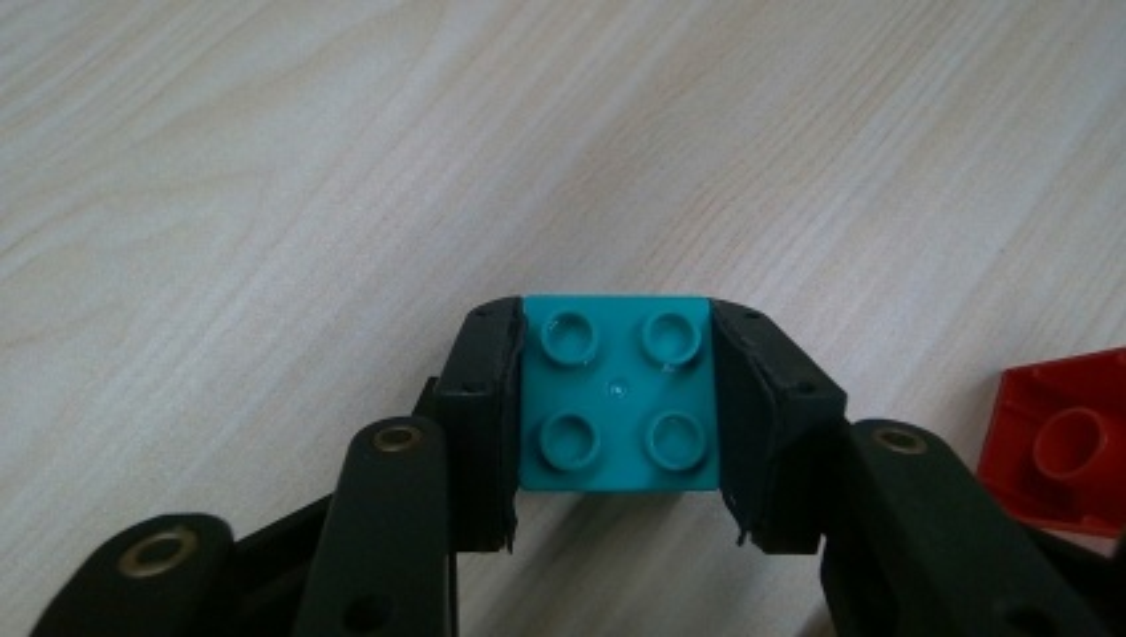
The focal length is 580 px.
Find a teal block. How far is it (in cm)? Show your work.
Location: (620, 433)
Endpoints: (620, 298), (620, 489)
Size in the image = 489 - 298 = 191 px
Real size ≈ 2.9 cm
Depth = focal length * real size / size in the image = 580 * 2.9 / 191 = 8.8 cm
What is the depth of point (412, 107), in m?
0.127
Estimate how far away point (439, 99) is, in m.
0.127
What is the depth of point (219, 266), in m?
0.116
